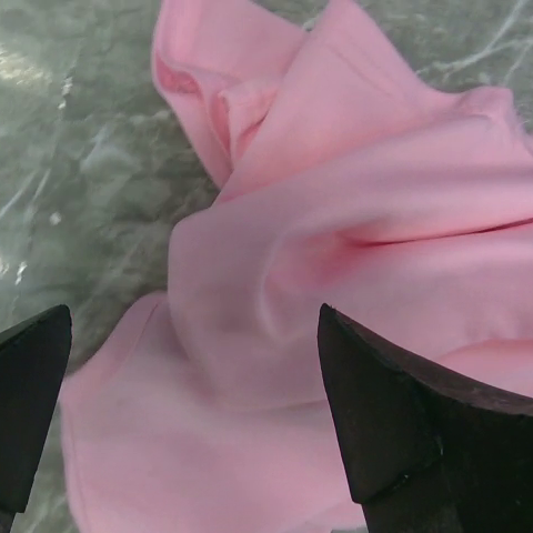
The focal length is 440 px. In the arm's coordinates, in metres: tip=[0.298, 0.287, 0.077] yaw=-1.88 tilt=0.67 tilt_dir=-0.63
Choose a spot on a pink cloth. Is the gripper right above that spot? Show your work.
Pink cloth: pixel (388, 199)
Going straight down, the gripper lands at: (178, 294)
Offset right in the image ≈ 0.077 m
Offset up in the image ≈ 0.038 m
Image right, in the arm's axes = (cos(yaw), sin(yaw)) = (cos(-1.88), sin(-1.88)) = (-0.304, -0.953)
Image up, in the arm's axes = (-sin(yaw), cos(yaw)) = (0.953, -0.304)
Move = offset right · image right + offset up · image up = 0.077 · (-0.304, -0.953) + 0.038 · (0.953, -0.304) = (0.013, -0.085) m
New position = tip + move = (0.298, 0.287) + (0.013, -0.085) = (0.311, 0.202) m
Distance to move = √(0.013² + (-0.085)²) = 0.086 m
Lined up (within 0.02 m)? 0.086 ≥ 0.02, so no
